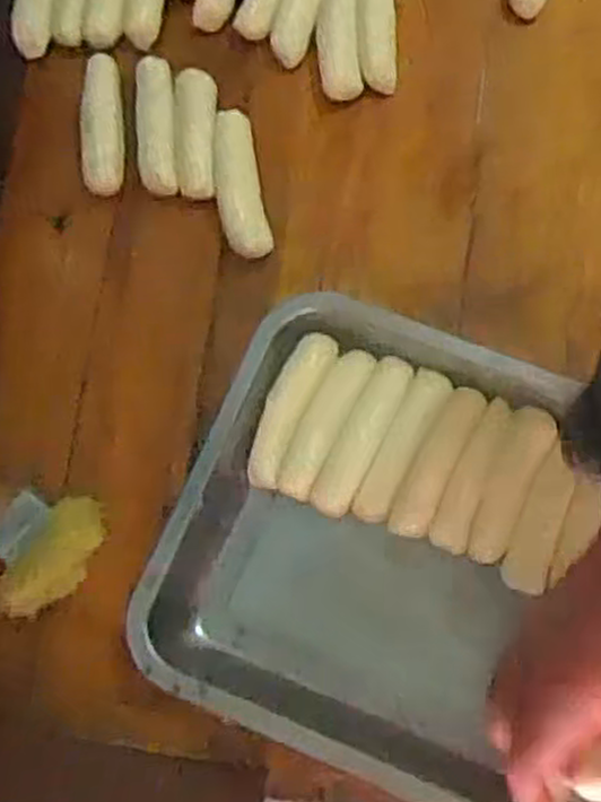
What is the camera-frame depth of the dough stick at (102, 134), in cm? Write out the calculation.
Opposite edges: (98, 53), (105, 198)
Real size across the view ≈ 10.4 cm
Size in the image = √((105 - 98)² + (198 - 53)²) = 145 px
Focal length ≈ 850 px
Distance = focal length × real size / size in the image = 850 × 10.4 / 145 = 61.0 cm
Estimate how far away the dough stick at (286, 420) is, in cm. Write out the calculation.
Opposite edges: (323, 334), (252, 486)
Real size across the view ≈ 10.9 cm
Size in the image = √((323 - 252)² + (486 - 334)²) = 168 px
Distance = focal length × real size / size in the image = 850 × 10.9 / 168 = 55.1 cm
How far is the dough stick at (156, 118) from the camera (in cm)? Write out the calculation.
Opposite edges: (152, 55), (158, 197)
Real size across the view ≈ 10.2 cm
Size in the image = √((158 - 152)² + (197 - 55)²) = 142 px
Distance = focal length × real size / size in the image = 850 × 10.2 / 142 = 61.1 cm
